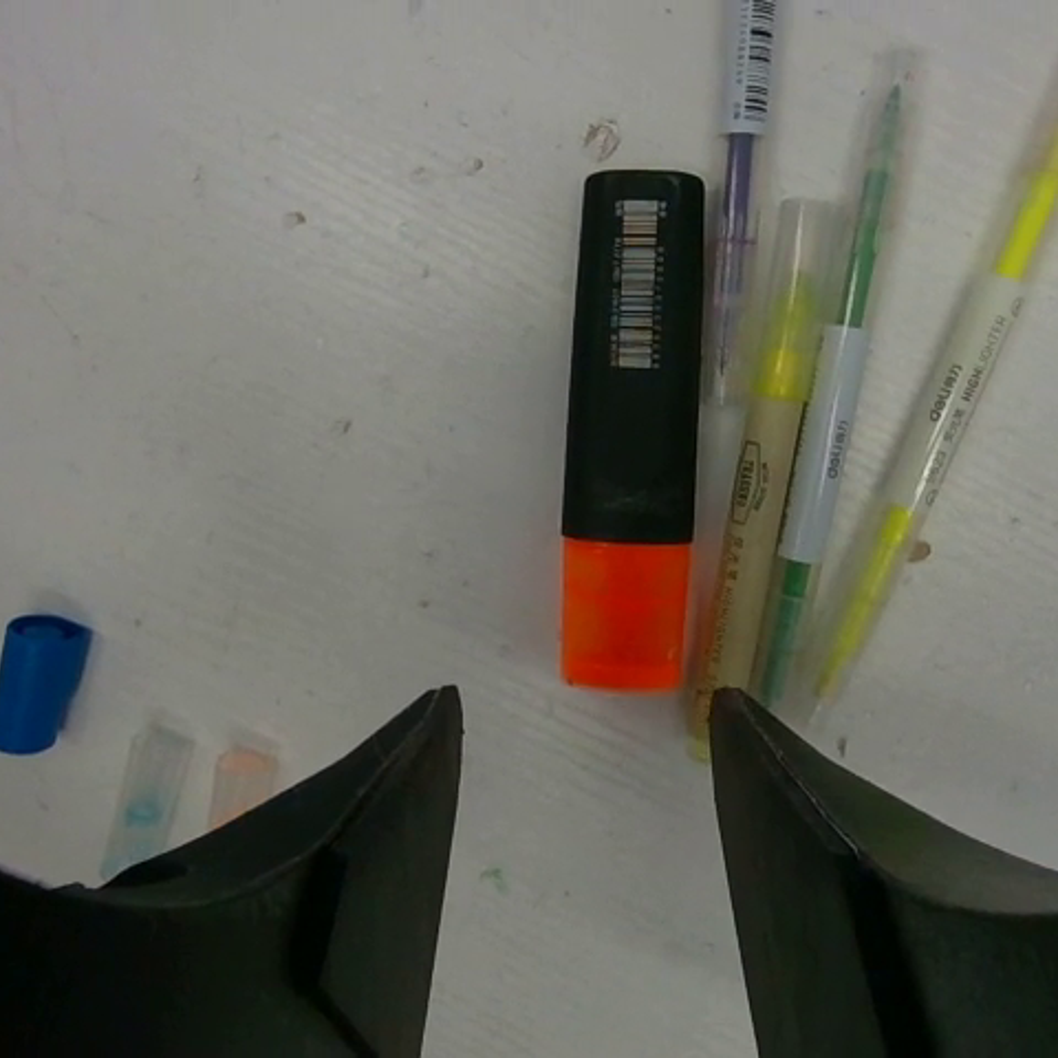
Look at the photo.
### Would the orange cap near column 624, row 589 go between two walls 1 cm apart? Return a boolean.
false

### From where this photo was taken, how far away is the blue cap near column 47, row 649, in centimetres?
19.9

